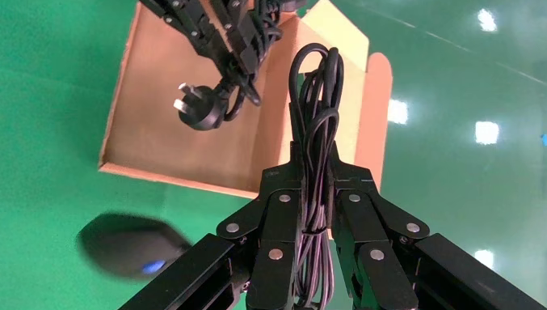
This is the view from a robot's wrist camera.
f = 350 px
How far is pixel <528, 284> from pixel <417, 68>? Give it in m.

About 0.578 meters

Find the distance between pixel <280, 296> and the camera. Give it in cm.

About 7.7 centimeters

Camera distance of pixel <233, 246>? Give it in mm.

About 97 millimeters

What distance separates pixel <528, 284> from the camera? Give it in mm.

About 779 millimeters

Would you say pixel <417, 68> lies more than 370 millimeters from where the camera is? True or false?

True

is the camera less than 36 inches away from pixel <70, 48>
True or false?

True

